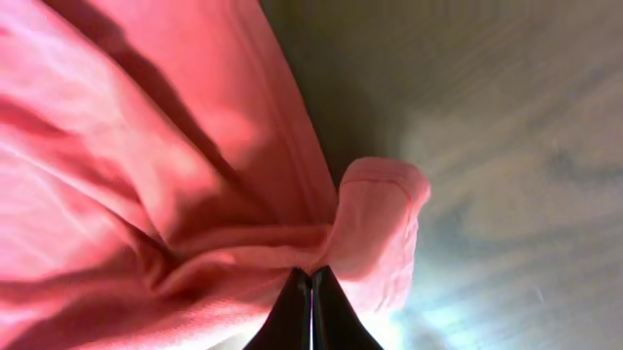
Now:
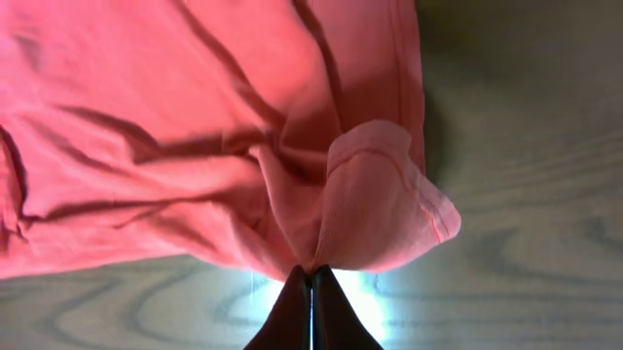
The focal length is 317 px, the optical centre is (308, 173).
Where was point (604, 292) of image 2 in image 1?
[595, 236]
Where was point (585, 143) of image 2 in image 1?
[512, 64]
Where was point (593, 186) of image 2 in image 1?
[539, 114]
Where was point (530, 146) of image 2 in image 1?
[448, 91]
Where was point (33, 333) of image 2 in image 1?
out of view
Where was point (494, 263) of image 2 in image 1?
[459, 249]
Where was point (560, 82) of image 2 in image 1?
out of view
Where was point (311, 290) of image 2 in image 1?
on the gripper
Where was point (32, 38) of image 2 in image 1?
out of view
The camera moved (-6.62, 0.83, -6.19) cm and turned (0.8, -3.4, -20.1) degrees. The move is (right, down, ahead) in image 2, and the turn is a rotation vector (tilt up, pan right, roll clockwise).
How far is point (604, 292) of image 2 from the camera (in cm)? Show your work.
Match in image 1: (595, 236)
Lens distortion: small
Without the rotation = (595, 236) rotated by (-0.8, 3.4, 20.1) degrees = (589, 348)
Disparity in y = 348 − 292 = 56 px
Pixels from centre = 348 − 173 = 175 px
Depth = (focal length × move down − pixels from centre × move ahead) / disparity = (317 × 0.83 − 175 × (-6.19)) / 56 = (263.11 − (-1083.25)) / 56 = 1346.36 / 56 = 24.0 cm
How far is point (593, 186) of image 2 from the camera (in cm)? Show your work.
Match in image 1: (539, 114)
Lens distortion: small
Without the rotation = (539, 114) rotated by (-0.8, 3.4, 20.1) degrees = (575, 206)
Disparity in y = 206 − 186 = 20 px
Pixels from centre = 206 − 173 = 33 px
Depth = (focal length × move down − pixels from centre × move ahead) / disparity = (317 × 0.83 − 33 × (-6.19)) / 20 = (263.11 − (-204.27)) / 20 = 467.38 / 20 = 23.4 cm
